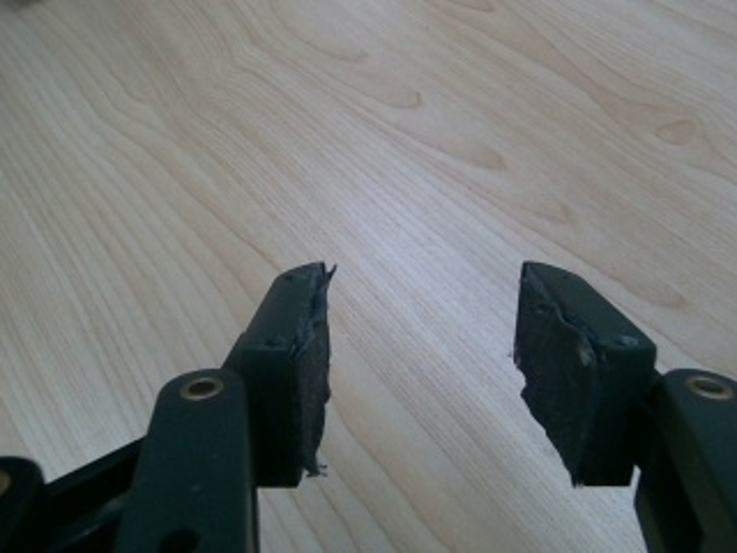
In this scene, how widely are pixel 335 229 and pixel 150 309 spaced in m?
0.08

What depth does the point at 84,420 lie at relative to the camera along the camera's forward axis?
0.19 m

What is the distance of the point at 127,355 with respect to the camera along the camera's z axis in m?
0.20

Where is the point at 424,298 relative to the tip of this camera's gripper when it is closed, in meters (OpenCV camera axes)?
(0.009, 0.002, 0.074)

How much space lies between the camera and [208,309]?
7.93 inches

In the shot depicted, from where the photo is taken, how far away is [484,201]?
0.647ft

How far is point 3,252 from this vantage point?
9.25 inches

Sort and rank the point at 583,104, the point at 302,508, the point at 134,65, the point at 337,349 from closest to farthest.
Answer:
the point at 302,508 < the point at 337,349 < the point at 583,104 < the point at 134,65

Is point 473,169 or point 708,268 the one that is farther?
point 473,169

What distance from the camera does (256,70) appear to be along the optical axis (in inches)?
9.91

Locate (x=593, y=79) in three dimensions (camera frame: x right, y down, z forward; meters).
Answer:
(0.096, -0.085, 0.211)

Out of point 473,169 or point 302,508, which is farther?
point 473,169

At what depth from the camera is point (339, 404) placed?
17.6 centimetres

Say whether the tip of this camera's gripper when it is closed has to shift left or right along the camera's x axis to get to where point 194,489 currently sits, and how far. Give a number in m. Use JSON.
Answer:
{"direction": "left", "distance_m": 0.030}

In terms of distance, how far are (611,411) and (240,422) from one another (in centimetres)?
5.3

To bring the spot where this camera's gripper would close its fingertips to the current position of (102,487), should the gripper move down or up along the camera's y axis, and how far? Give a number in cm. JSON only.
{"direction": "down", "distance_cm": 2.0}

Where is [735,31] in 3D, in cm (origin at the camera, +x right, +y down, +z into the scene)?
(15.7, -10.5, 20.7)

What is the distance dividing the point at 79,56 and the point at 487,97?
0.750ft

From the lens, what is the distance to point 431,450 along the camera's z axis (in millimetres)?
164

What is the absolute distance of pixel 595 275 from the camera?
17.6 centimetres

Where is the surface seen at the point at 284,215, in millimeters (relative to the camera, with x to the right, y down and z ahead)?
(-35, -26, 213)

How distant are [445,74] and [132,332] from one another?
0.17 metres

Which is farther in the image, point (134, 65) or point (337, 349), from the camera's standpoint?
point (134, 65)

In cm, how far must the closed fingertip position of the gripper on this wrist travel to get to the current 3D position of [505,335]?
7.3

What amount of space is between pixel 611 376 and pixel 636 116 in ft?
0.55

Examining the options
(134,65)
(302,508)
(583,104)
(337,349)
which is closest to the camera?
(302,508)

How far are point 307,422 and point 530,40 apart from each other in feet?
0.71
